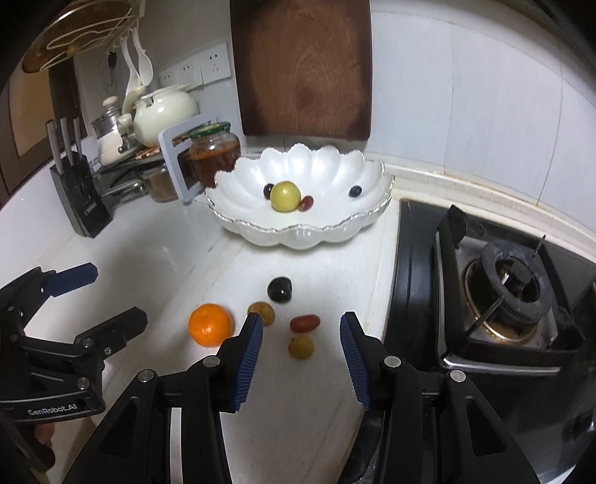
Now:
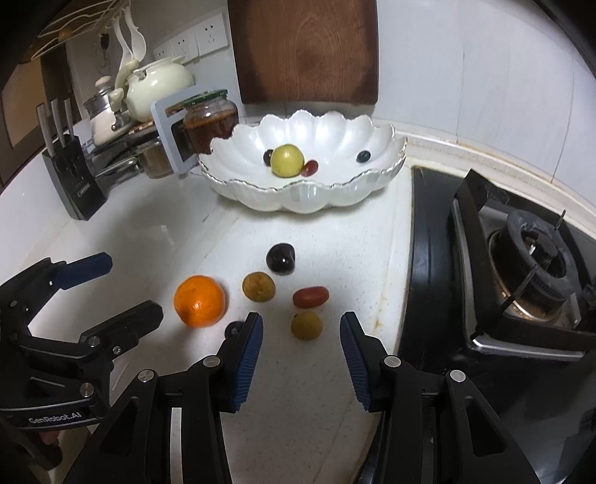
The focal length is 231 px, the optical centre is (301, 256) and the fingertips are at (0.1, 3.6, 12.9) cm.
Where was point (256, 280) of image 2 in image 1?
[259, 309]
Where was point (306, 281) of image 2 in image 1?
[301, 310]
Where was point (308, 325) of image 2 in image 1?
[302, 346]
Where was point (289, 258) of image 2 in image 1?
[287, 290]
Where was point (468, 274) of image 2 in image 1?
[442, 302]
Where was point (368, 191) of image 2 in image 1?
[357, 229]
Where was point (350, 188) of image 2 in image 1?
[340, 229]
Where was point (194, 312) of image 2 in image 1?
[207, 335]
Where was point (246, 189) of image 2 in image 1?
[250, 229]
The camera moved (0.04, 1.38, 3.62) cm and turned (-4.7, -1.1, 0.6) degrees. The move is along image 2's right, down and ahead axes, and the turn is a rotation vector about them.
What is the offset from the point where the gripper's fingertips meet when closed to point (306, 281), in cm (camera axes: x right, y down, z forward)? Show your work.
Match in image 1: (301, 310)
Lens distortion: small
Without the rotation = (301, 310) rotated by (4.7, 1.1, -0.6) degrees = (306, 290)
Parallax in y = 290 - 281 = 9 px, too small to triangulate
Depth ≈ 20.7 cm
Right of the camera = (x - centre x) * depth / focal length = (306 - 301) * 20.7 / 231 = 0.4 cm
Down from the camera = (y - centre y) * depth / focal length = (281 - 256) * 20.7 / 231 = 2.2 cm
Offset = (right, down, depth) - fingertips = (0.4, 2.2, 20.7) - (0.1, 3.6, 12.9) = (0.3, -1.4, 7.8) cm
Between the fingers? no
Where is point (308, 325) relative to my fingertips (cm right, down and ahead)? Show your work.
Match in image 1: (302, 346)
Lens distortion: small
Without the rotation = (302, 346) rotated by (4.7, 1.1, -0.6) degrees = (307, 325)
Parallax in x = 307 - 308 = -1 px, too small to triangulate
Depth ≈ 16.1 cm
Right of the camera ≈ 0.5 cm
Down from the camera ≈ 5.0 cm
Offset = (right, down, depth) - fingertips = (0.5, 5.0, 16.1) - (0.1, 3.6, 12.9) = (0.4, 1.4, 3.2) cm
Between the fingers? no
